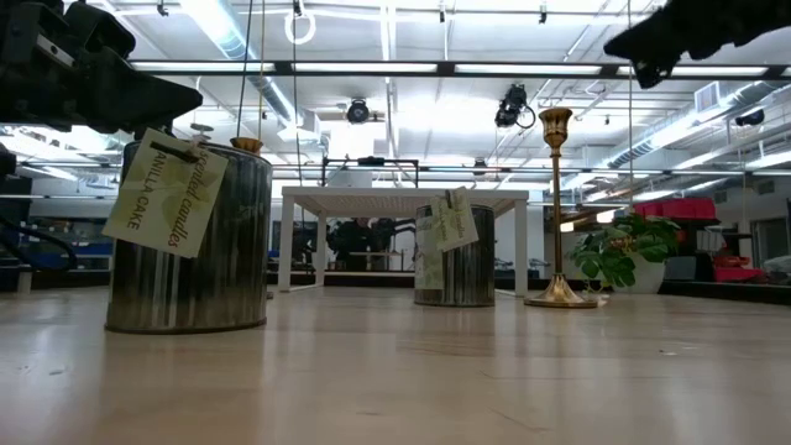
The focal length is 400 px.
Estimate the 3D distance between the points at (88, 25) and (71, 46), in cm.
2.5
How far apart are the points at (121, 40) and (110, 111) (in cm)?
10.3
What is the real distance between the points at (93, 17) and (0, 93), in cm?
10.4
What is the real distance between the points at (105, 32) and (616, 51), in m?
0.490
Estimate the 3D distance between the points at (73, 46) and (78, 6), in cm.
4.0
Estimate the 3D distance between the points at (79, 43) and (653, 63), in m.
0.549
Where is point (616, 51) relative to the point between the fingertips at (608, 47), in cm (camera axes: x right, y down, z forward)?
0.4, 0.6, -0.5
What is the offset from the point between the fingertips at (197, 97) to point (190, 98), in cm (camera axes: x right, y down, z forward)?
-0.2, 0.4, -0.8
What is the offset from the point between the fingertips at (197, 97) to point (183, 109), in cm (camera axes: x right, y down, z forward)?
-1.4, 1.1, 0.3
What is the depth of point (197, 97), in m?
0.387
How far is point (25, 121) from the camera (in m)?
0.380
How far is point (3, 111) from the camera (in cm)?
36.6
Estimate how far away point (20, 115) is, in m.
0.371
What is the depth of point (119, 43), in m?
0.404
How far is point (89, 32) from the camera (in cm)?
36.9
